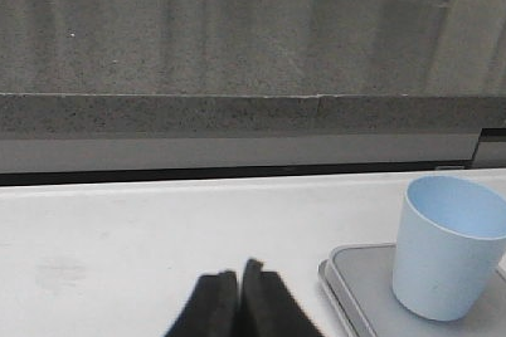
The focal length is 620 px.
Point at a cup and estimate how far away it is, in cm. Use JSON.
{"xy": [483, 220], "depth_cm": 43.9}
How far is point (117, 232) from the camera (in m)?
0.545
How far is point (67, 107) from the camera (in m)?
0.553
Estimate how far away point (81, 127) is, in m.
0.566
